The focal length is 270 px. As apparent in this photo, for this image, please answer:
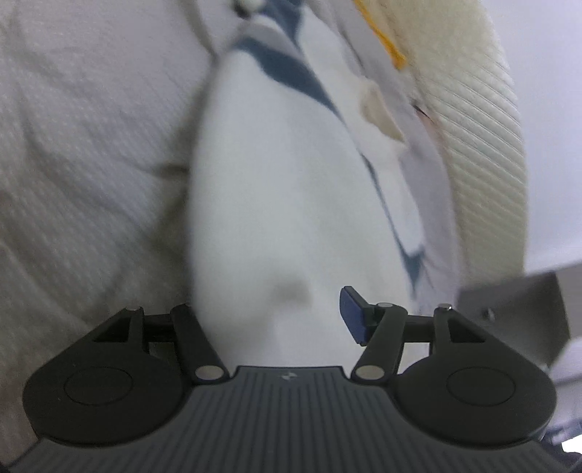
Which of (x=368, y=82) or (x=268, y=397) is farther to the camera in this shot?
(x=368, y=82)

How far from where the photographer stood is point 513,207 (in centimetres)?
92.3

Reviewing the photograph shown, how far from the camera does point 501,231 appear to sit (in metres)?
1.011

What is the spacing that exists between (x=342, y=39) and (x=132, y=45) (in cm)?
48.7

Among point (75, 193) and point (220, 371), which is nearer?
point (220, 371)

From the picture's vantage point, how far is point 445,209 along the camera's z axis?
76.0 centimetres

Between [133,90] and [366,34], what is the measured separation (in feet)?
1.917

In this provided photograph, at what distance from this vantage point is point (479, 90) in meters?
0.718

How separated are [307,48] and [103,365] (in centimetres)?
39.6

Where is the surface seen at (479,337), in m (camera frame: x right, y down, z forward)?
(0.061, 0.035, 0.066)

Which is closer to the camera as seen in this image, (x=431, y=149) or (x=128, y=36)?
(x=128, y=36)

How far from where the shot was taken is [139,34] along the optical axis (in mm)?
128

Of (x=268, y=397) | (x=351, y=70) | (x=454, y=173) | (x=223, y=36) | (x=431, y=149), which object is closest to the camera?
(x=268, y=397)

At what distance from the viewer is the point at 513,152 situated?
79.3 centimetres

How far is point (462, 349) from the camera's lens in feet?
0.201

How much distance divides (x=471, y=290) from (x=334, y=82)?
56.87 inches

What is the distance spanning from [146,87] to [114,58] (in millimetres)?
33

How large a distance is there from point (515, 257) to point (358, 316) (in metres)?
1.507

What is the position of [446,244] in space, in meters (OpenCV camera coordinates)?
(0.532, 0.053, 0.819)

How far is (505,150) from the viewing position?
804 millimetres

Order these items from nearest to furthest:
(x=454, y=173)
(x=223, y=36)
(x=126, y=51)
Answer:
(x=126, y=51) → (x=223, y=36) → (x=454, y=173)

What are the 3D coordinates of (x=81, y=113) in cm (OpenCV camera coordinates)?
(-10.7, -5.9, 9.9)

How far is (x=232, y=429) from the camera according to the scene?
4.2 centimetres
